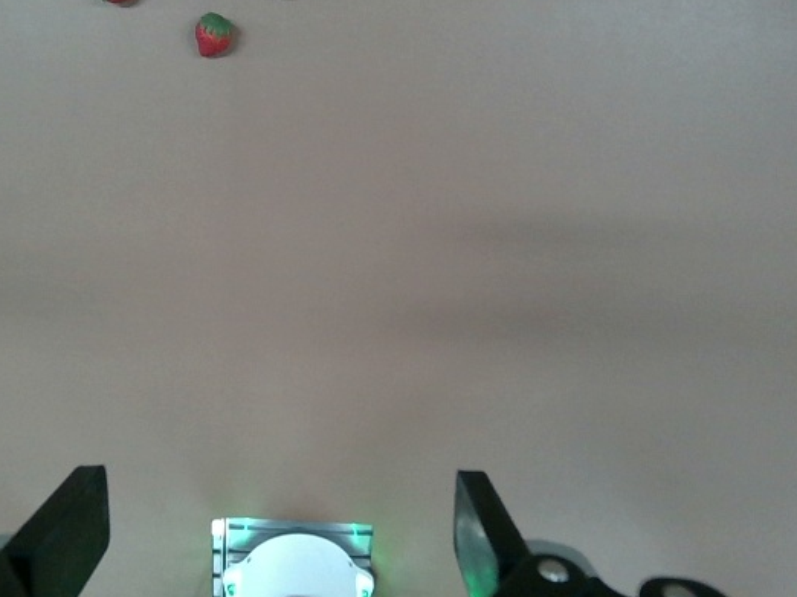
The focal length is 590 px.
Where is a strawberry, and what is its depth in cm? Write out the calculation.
Position in the image: (216, 31)
Endpoints: (215, 14), (215, 55)
Span in the image = 55 − 14 = 41 px
Physical span ≈ 3.4 cm
Distance = focal length × physical span ÷ span in the image = 590 × 3.4 ÷ 41 = 48.9 cm
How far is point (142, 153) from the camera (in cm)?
56.9
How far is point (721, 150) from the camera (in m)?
0.573
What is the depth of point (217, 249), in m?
0.603
